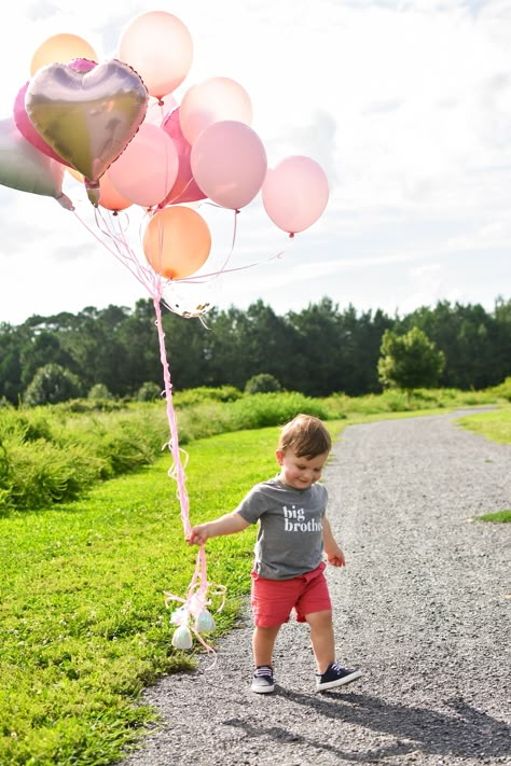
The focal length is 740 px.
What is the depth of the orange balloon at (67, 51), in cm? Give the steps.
Edge pixels: (29, 69), (96, 54)
True size ≈ 40.2 cm
Apparent size = √((96 - 29)² + (69 - 54)²) = 69 px
Depth = focal length × true size / apparent size = 740 × 40.2 / 69 = 431.1 cm
